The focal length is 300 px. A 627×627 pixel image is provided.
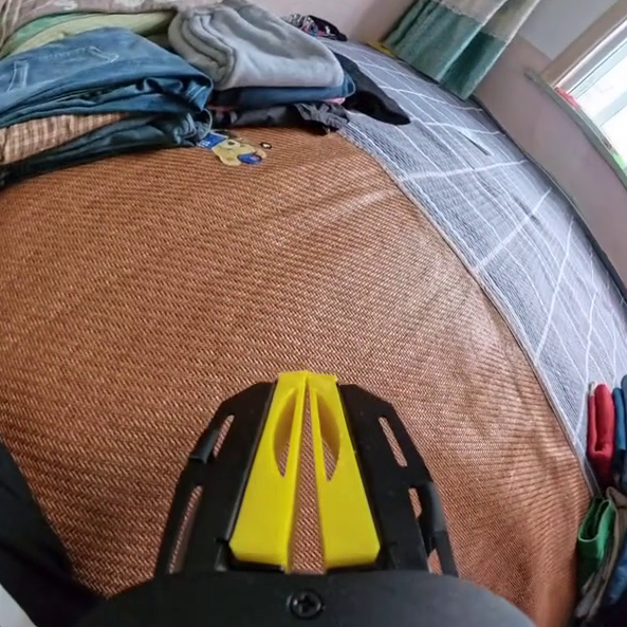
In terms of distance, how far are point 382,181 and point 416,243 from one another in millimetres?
196

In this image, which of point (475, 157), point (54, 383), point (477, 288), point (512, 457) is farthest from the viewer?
point (475, 157)

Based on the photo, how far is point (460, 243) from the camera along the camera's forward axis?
74.9cm

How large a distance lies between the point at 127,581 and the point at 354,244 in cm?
60.5

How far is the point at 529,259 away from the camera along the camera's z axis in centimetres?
98.2

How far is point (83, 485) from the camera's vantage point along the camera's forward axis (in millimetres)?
221

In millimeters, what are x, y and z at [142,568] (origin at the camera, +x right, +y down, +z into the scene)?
(-186, 257, 201)

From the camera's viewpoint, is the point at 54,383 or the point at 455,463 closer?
the point at 54,383

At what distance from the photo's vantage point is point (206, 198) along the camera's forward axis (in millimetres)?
462

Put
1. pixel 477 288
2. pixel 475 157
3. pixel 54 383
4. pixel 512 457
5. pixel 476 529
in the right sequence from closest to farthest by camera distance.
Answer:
pixel 54 383 → pixel 476 529 → pixel 512 457 → pixel 477 288 → pixel 475 157

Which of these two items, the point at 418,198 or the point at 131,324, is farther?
the point at 418,198

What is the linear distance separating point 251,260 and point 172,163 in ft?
0.828

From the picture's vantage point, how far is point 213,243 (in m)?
0.431

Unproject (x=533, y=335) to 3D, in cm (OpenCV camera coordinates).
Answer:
(65.7, 3.5, 74.9)

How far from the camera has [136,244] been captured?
380mm

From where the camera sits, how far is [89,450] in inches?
9.54

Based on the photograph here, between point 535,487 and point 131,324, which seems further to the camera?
point 535,487

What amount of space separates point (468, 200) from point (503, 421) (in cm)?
75.0

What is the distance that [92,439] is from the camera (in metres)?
0.250

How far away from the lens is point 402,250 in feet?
2.008

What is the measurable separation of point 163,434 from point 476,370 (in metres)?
0.577

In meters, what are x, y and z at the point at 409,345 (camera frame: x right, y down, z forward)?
(0.169, 0.051, 0.502)

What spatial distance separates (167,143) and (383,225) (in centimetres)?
45.4
